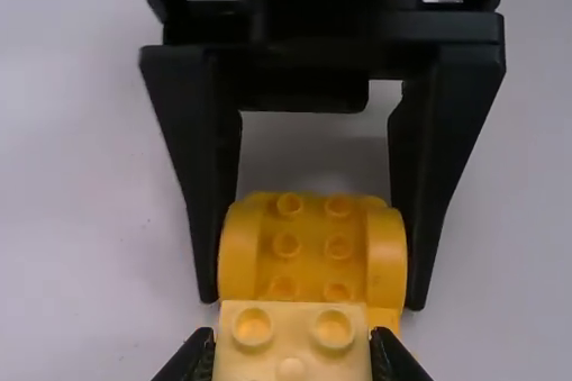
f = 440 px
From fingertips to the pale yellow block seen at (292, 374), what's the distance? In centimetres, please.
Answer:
0.5
